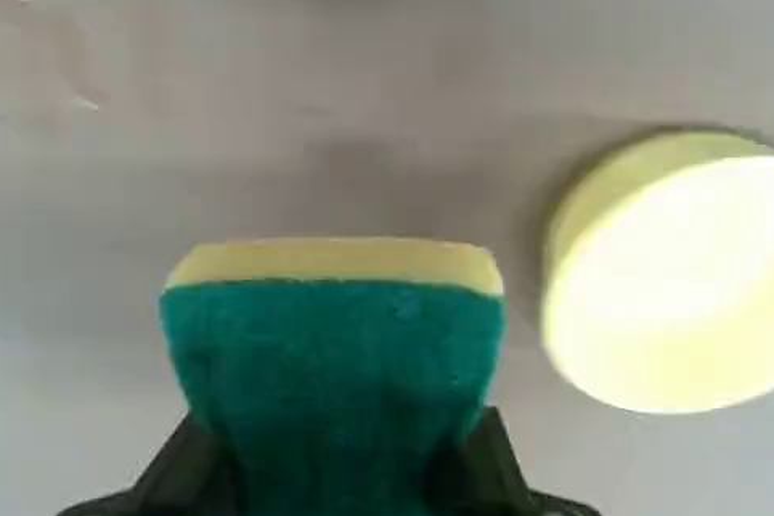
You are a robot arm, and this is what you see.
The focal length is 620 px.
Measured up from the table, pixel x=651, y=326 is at 0.8 inches.
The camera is 8.3 inches above the table.
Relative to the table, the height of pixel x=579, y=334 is 1.3 inches.
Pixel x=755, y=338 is 1.4 inches above the table.
